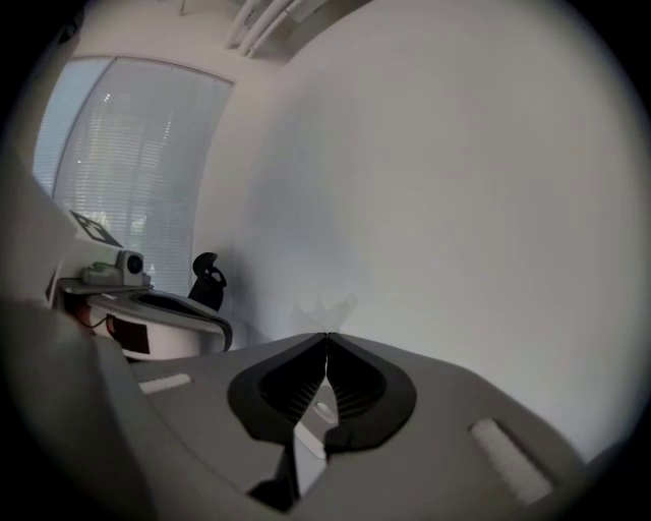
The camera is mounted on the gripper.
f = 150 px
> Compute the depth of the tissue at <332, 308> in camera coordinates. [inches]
14.3
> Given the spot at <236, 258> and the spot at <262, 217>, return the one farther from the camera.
spot at <236, 258>
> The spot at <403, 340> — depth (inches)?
9.5
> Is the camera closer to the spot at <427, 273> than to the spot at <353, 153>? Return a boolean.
true
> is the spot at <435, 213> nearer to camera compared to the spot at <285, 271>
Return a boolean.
true
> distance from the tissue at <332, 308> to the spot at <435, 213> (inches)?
11.6
